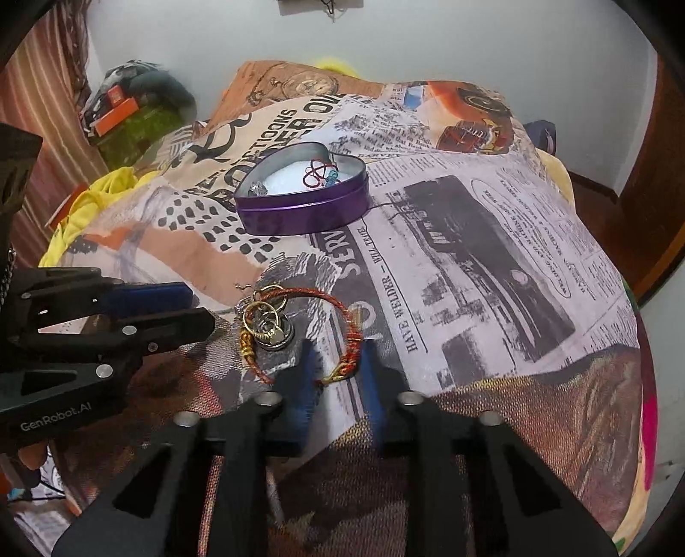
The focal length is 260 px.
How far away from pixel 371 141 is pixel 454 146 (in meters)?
0.115

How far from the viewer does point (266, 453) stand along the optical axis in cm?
6.4

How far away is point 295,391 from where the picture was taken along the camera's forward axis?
85 mm

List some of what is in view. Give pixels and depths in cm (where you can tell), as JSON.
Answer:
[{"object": "orange braided bracelet", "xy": [342, 329]}, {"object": "purple heart-shaped tin", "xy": [300, 214], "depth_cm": 17.6}, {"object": "cluttered bag", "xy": [162, 88], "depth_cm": 98.4}]

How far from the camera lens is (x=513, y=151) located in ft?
0.886

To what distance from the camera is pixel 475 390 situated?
0.325ft

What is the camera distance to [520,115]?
95.2 centimetres

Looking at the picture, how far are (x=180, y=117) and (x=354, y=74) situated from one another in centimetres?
115.3

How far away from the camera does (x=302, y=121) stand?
30.1cm

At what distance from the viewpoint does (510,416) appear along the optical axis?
0.289 ft

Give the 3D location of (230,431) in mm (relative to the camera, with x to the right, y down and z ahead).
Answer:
(-30, 42, 63)

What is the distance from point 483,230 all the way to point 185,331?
0.196 m

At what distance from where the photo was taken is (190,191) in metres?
0.225

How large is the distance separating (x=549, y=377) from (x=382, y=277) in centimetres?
10.9

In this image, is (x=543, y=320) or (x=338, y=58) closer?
(x=543, y=320)

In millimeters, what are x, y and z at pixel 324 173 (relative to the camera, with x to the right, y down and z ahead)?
(-8, -88, 199)

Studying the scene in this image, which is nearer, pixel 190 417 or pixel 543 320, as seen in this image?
pixel 190 417

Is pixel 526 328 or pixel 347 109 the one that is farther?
pixel 347 109
